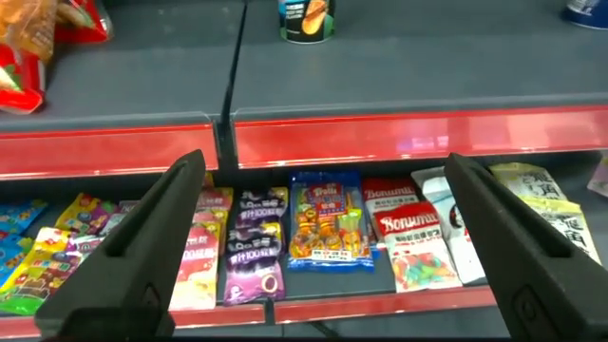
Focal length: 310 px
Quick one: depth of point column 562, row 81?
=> The camera is 29.0 centimetres from point column 562, row 81.
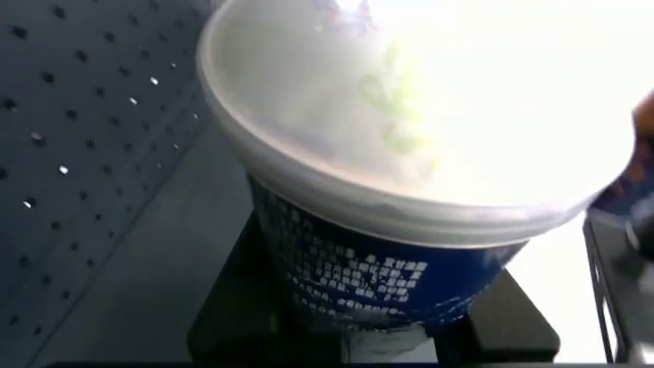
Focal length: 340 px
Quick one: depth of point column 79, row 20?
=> The camera is 20.7 centimetres from point column 79, row 20.
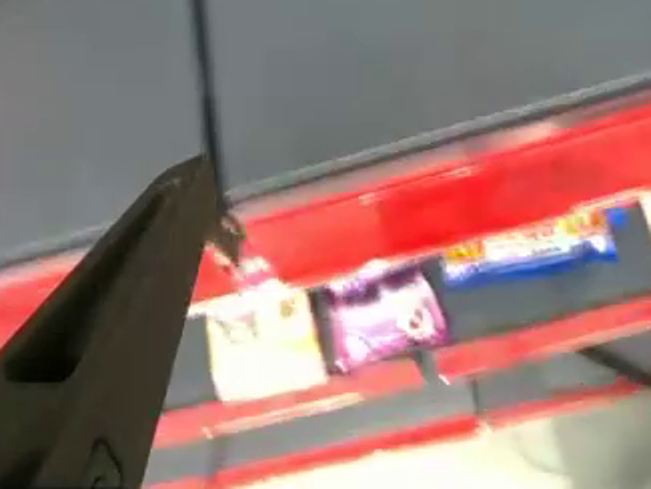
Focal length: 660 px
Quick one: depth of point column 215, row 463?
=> The camera is 106.7 centimetres from point column 215, row 463.
